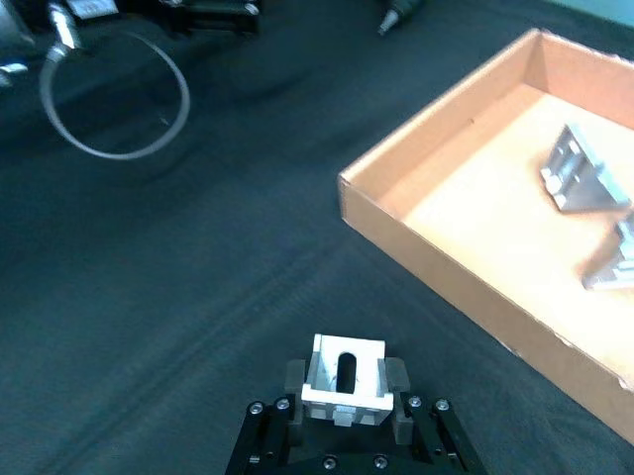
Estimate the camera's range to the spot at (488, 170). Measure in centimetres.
It's roughly 25.8 centimetres from the lens.
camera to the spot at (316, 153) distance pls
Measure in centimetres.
The depth is 28.0 centimetres.
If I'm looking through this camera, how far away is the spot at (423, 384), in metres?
About 0.188 metres.
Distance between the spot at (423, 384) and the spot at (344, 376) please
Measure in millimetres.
Around 52 millimetres.
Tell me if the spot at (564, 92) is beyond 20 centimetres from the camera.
Yes
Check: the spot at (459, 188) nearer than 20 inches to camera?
Yes
